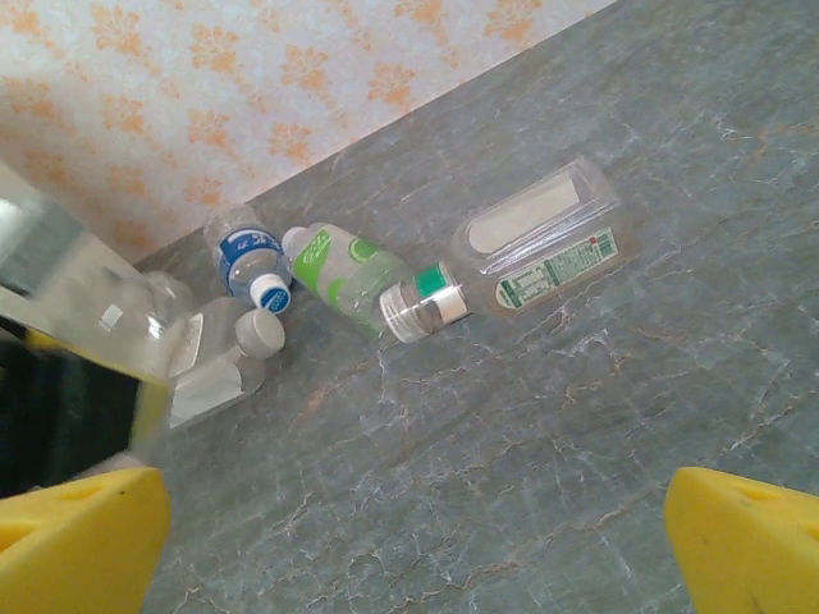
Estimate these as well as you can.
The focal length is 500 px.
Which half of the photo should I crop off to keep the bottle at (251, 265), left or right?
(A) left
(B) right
B
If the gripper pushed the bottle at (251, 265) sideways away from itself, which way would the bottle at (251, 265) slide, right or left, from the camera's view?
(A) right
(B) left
B
